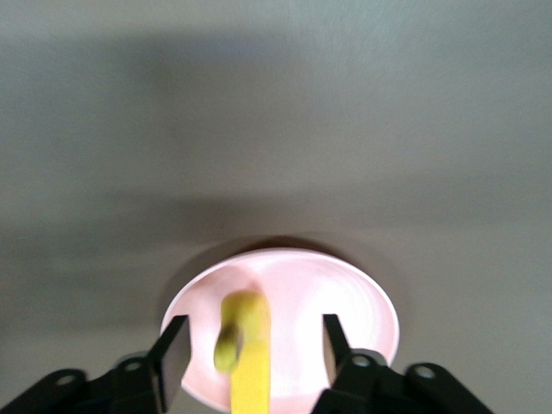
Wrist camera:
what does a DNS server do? It translates domain names into IP addresses.
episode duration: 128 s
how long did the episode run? 128 s
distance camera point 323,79 20.4 cm
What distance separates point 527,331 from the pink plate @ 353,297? 17.9 cm
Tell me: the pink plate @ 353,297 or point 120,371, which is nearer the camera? Point 120,371
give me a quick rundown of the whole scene A round pink dish sits on a smooth grey surface, with a long yellow object lying over it. Two black gripper fingers reach in from the bottom edge, one on each side of the yellow object. The rest of the surface is empty apart from soft shadows and reflections.
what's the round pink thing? It's a plate or shallow bowl.
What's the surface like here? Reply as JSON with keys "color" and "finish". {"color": "grey", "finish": "smooth, slightly shiny"}
